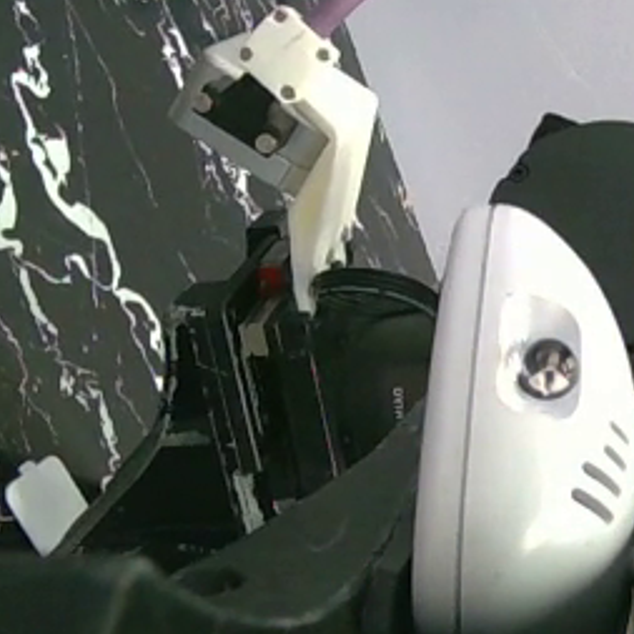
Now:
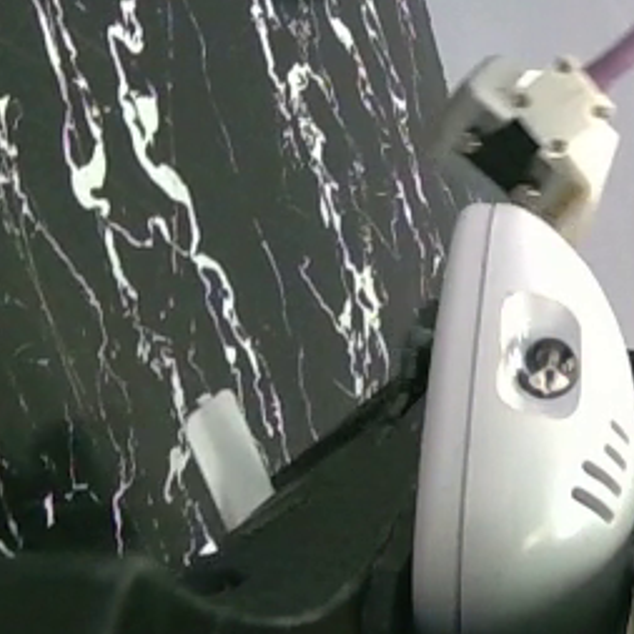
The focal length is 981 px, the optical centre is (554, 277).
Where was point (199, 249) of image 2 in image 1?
[120, 283]
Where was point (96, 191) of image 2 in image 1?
[7, 232]
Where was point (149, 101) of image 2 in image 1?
[59, 143]
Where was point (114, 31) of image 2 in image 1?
[17, 77]
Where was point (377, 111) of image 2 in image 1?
hidden
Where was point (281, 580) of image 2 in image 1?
on the gripper
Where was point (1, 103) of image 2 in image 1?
out of view
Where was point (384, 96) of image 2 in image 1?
hidden
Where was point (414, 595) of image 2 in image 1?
on the gripper
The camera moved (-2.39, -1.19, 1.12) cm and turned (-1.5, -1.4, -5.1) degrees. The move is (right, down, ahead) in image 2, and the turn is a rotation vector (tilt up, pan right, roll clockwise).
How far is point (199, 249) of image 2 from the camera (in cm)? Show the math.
Same point in image 1: (120, 283)
Lens distortion: small
Corrected for the turn = (120, 283) rotated by (1.5, 1.4, 5.1) degrees = (150, 220)
Disparity in x = 150 - 199 = -49 px
Pixels from centre = 150 - 554 = -404 px
Depth = (focal length × move right - pixels from centre × move ahead) / disparity = (981 × (-2.39) - (-404) × 1.12) / (-49) = (-2344.59 - (-452.48)) / (-49) = -1892.11 / (-49) = 38.6 cm
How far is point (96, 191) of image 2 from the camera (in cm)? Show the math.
Same point in image 1: (7, 232)
Lens distortion: too large to triangulate
Depth by eye ≈ 32.7 cm
